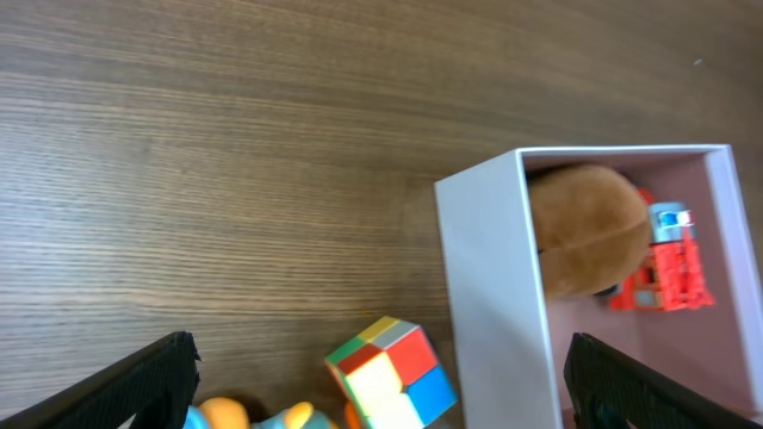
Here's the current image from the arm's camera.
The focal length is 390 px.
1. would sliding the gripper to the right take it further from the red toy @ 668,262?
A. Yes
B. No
B
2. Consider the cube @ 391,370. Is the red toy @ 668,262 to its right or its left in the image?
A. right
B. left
A
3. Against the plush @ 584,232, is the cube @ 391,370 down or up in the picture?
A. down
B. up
A
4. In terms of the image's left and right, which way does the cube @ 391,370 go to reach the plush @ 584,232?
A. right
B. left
A
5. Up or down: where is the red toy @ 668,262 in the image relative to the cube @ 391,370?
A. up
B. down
A
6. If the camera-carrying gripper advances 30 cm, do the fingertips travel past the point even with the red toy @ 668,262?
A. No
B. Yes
B
